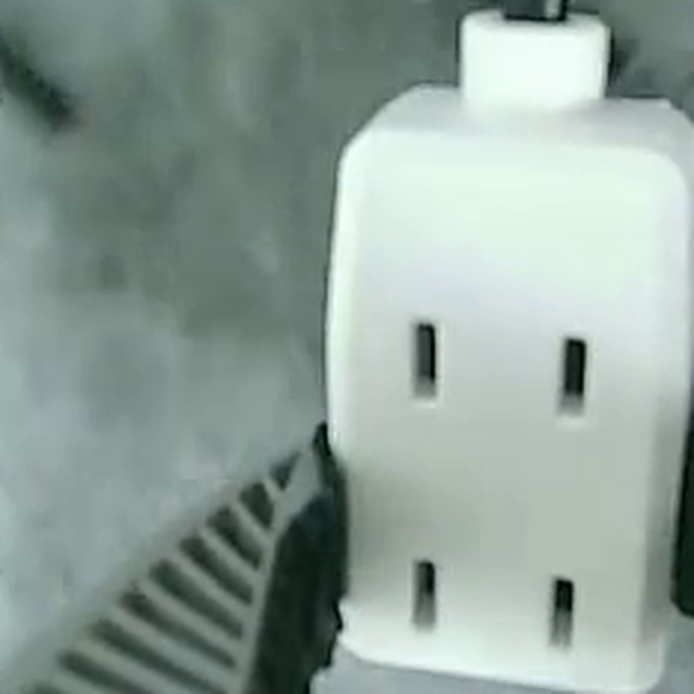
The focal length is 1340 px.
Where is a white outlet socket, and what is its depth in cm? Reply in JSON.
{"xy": [510, 245], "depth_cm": 10.5}
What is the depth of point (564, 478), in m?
0.110
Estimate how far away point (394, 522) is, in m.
0.114
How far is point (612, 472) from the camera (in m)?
0.109
